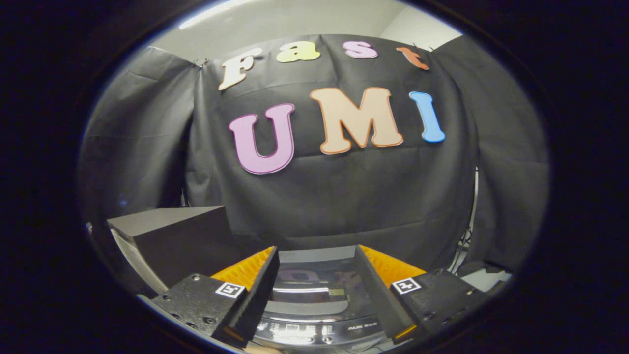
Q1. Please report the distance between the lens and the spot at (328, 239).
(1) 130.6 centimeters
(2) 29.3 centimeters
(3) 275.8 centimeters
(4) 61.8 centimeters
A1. (4) 61.8 centimeters

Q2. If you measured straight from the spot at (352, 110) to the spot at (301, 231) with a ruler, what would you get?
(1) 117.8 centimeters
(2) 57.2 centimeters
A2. (2) 57.2 centimeters

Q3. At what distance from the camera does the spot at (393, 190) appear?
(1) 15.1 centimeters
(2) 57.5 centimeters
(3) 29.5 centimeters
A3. (2) 57.5 centimeters

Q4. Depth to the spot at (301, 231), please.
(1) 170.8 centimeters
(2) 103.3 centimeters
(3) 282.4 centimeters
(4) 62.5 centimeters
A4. (4) 62.5 centimeters

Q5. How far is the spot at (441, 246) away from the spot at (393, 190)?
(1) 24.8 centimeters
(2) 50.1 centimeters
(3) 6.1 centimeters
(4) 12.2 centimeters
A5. (2) 50.1 centimeters

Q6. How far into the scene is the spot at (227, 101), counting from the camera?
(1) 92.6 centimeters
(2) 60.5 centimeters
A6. (2) 60.5 centimeters

